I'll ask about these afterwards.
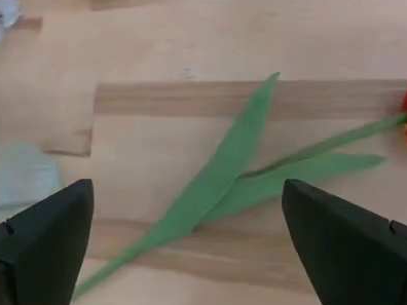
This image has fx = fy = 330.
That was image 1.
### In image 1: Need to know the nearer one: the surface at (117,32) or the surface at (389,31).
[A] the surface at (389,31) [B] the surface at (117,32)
A

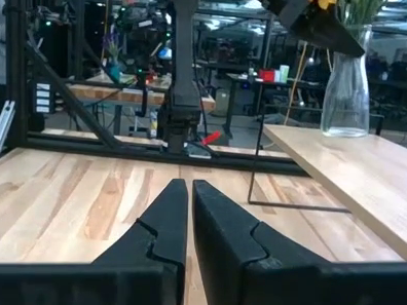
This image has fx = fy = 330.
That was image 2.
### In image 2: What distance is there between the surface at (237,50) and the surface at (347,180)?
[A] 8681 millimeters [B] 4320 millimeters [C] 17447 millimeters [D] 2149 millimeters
B

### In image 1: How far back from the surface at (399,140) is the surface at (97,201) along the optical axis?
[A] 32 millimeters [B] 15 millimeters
A

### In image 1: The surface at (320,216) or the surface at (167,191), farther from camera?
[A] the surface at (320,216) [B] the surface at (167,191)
B

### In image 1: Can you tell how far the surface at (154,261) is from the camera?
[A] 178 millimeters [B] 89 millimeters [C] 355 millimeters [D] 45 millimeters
A

